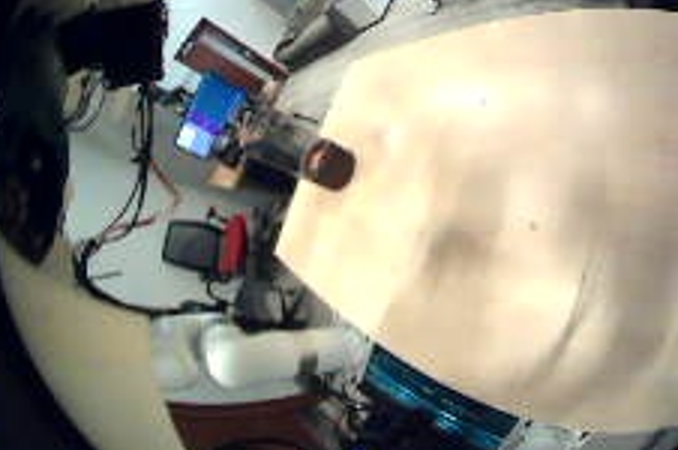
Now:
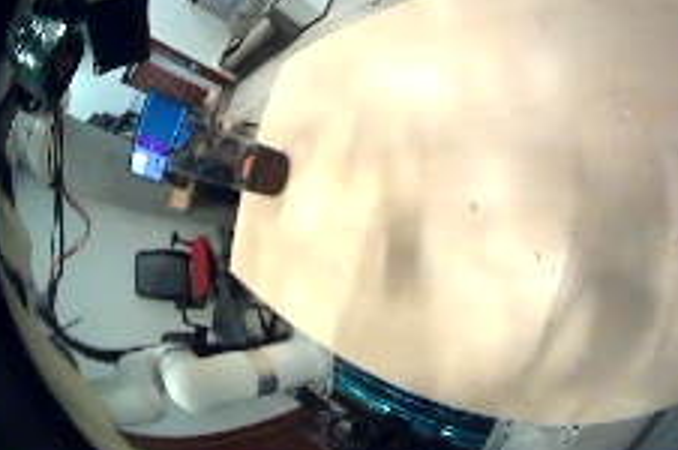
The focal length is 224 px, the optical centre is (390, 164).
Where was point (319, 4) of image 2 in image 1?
[377, 8]
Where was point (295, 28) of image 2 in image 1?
[352, 29]
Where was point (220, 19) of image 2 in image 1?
[278, 12]
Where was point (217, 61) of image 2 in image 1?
[271, 52]
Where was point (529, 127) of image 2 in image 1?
[579, 160]
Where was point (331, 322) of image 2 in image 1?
[378, 315]
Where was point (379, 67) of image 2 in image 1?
[447, 86]
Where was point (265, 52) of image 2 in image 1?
[321, 49]
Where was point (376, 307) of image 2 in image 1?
[423, 300]
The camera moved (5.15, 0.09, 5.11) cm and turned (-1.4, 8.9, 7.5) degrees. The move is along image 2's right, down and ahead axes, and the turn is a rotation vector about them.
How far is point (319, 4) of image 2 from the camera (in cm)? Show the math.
Match in image 1: (377, 8)
Lens distortion: too large to triangulate
Depth ≈ 231.9 cm
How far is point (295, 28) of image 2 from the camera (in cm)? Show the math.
Match in image 1: (352, 29)
Lens distortion: too large to triangulate
Depth ≈ 252.5 cm
